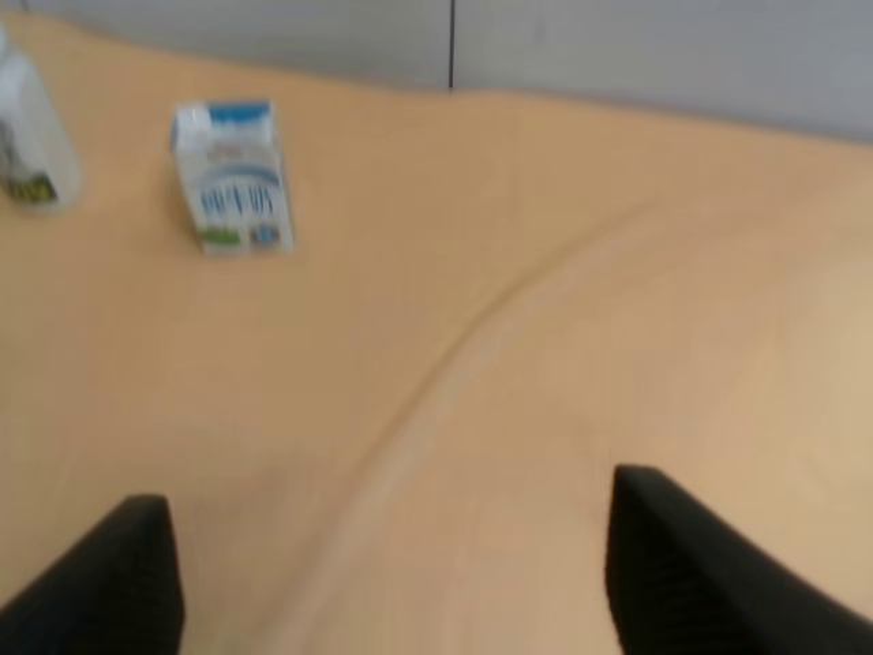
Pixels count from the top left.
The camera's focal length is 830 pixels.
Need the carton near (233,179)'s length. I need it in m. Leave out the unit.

0.103

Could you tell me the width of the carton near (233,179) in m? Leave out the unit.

0.066

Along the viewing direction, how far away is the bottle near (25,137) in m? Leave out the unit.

0.555

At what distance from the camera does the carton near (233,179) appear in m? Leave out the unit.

0.530

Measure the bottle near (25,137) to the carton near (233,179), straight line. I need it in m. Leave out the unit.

0.148

